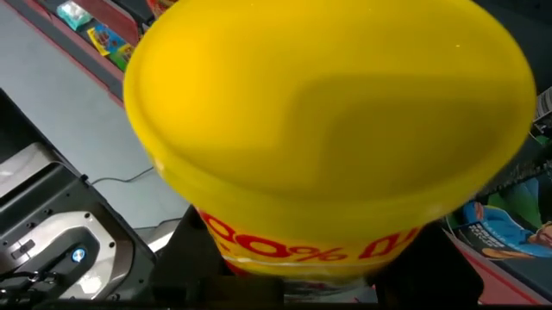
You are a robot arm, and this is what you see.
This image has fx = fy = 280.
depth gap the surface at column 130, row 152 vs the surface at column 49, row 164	90.9cm
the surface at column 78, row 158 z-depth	134.2cm
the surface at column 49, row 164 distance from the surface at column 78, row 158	110.5cm
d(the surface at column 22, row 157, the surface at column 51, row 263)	16.1cm
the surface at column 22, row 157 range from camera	40.8cm
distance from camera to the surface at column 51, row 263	36.8cm
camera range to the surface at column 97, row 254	37.6cm
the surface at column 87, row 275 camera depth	36.6cm
